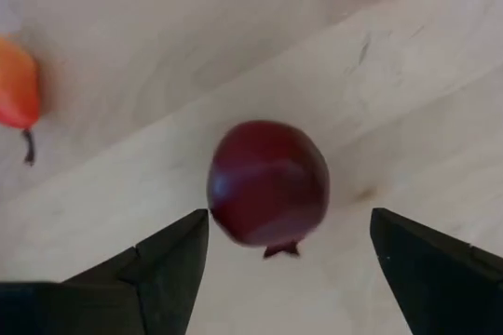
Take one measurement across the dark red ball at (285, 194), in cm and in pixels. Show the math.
Actual size: about 4.8 cm
Edge pixels: (212, 158), (325, 214)
Size in pixels = sqrt((325 - 212)^2 + (214 - 158)^2) = 126 px
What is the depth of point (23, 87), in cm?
11.9
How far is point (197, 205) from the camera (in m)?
0.14
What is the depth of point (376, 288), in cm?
15.1
